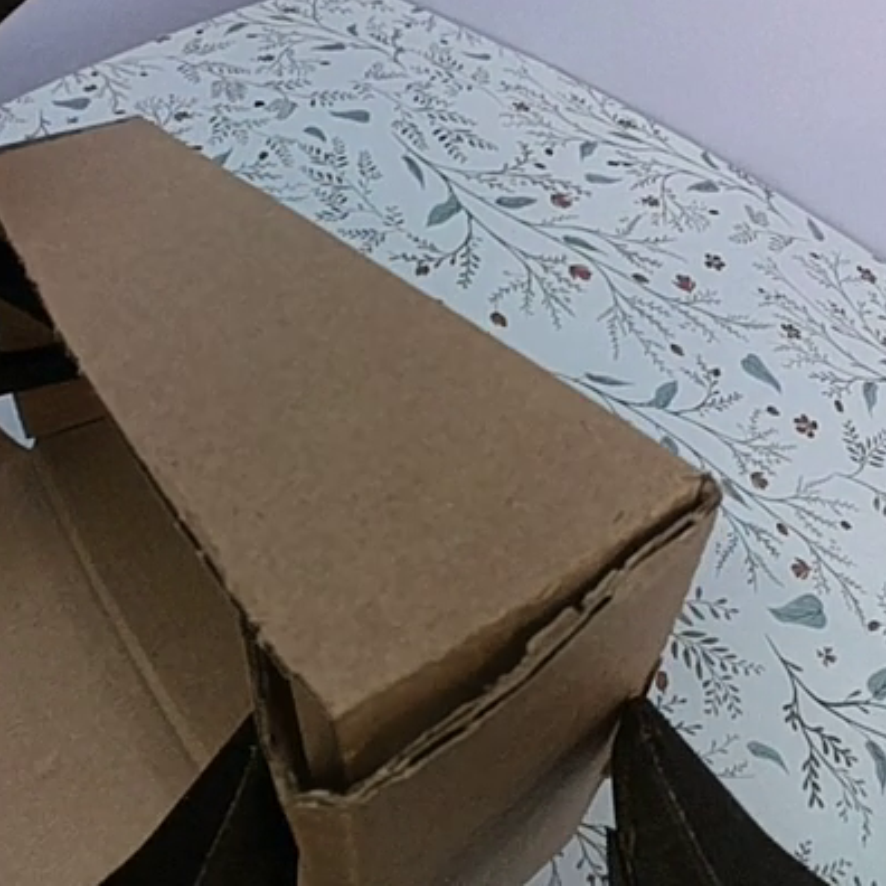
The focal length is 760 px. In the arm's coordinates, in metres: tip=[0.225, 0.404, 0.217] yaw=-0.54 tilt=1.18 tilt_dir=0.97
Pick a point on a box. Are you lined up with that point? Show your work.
Box: pixel (309, 506)
Going straight down, the gripper lands at: (448, 736)
Offset right in the image ≈ -0.019 m
Offset up in the image ≈ 0.016 m
Image right, in the arm's axes = (cos(yaw), sin(yaw)) = (cos(-0.54), sin(-0.54)) = (0.858, -0.514)
Image up, in the arm's axes = (-sin(yaw), cos(yaw)) = (0.514, 0.858)
Move = offset right · image right + offset up · image up = -0.019 · (0.858, -0.514) + 0.016 · (0.514, 0.858) = (-0.008, 0.023) m
Target = tip + move = (0.225, 0.404) + (-0.008, 0.023) = (0.217, 0.427) m
Length of the move = √((-0.008)² + 0.023²) = 0.024 m
Lined up (within 0.02 m)? 0.024 ≥ 0.02, so no
